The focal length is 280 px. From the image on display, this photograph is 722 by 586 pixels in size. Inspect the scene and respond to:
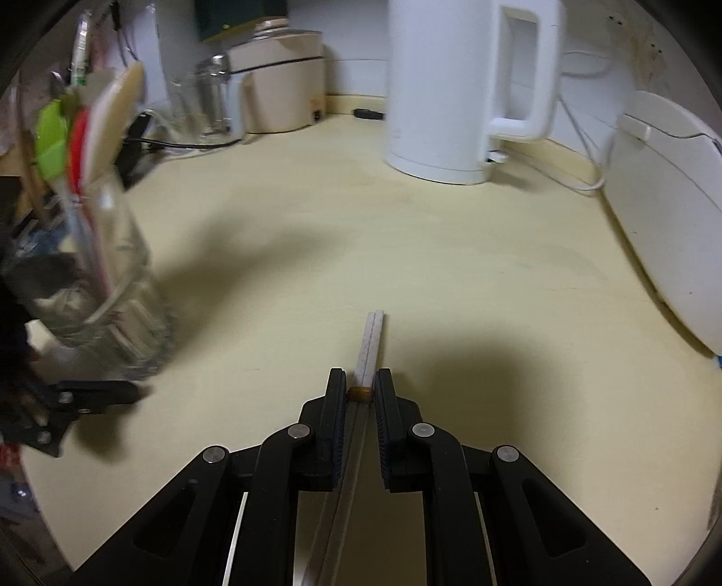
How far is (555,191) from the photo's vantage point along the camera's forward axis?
0.284 metres

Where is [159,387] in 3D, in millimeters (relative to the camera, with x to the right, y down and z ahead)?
(-117, 48, 130)

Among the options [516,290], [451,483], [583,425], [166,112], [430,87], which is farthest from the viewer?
[166,112]

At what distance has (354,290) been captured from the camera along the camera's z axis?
17.5 cm

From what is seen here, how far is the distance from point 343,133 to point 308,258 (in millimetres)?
312

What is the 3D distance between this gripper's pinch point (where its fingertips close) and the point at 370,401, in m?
0.011

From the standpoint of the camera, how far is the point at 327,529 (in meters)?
0.090

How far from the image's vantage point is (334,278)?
0.598 ft

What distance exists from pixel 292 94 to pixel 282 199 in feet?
0.876

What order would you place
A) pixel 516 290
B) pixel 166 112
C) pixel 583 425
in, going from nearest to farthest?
pixel 583 425
pixel 516 290
pixel 166 112

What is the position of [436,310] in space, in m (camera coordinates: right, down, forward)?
(0.048, 0.002, 0.164)

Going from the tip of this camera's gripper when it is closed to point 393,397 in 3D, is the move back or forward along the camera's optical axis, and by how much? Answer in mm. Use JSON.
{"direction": "back", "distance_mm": 36}

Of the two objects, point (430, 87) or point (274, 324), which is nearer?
point (274, 324)

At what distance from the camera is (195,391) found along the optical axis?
0.131m

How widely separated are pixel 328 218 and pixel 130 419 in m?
0.213

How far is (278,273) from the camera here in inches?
7.32

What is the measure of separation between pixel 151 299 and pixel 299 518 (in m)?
0.134

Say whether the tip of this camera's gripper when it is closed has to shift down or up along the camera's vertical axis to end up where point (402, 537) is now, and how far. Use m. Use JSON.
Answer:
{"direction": "down", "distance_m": 0.062}

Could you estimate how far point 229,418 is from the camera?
123 millimetres

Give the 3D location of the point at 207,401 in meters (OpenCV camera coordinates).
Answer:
(-0.080, 0.050, 0.128)

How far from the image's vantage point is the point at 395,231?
0.704ft

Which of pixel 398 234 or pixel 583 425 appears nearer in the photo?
pixel 583 425

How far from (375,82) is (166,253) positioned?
1.544 ft

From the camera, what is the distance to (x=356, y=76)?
1.312 ft

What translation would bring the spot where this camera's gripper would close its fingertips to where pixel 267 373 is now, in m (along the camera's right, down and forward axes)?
(-0.049, -0.001, 0.010)

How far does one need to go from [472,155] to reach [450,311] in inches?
7.53

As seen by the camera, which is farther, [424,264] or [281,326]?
[424,264]
